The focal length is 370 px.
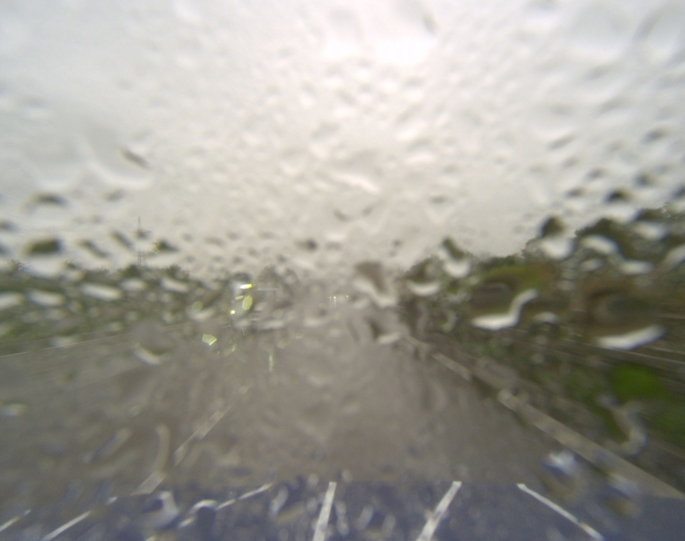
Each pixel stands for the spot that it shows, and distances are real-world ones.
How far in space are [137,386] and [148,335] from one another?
11.6 meters

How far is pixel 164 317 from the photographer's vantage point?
108ft

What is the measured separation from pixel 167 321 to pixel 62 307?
7120 mm

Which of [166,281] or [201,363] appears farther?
[166,281]

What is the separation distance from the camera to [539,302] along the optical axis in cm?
872

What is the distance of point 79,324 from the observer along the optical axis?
74.7 feet

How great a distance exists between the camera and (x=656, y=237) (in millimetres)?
34281

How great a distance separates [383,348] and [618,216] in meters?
45.3

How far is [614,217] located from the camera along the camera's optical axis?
43.2 meters

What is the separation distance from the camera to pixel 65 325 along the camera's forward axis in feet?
71.2

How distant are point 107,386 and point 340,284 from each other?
7.03 m

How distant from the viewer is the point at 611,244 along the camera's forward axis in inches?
1675

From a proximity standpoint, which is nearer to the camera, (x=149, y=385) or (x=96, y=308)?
(x=149, y=385)

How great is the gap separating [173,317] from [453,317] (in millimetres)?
26901

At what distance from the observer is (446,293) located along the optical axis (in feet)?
38.8

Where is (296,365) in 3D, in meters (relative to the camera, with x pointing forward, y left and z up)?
(8.36, 1.10, -2.22)

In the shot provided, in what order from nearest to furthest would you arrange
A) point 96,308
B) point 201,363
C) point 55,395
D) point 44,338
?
point 55,395, point 201,363, point 44,338, point 96,308

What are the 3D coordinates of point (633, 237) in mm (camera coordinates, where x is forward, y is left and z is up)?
(43610, -33349, 3553)

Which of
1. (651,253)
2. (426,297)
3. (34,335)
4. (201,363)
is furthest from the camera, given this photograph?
(651,253)

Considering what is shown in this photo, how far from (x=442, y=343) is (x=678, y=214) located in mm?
38209

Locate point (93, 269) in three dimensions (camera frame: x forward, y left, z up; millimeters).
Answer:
(73734, 51028, -143)

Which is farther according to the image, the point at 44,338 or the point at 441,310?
the point at 44,338

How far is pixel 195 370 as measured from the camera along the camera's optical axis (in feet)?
26.5
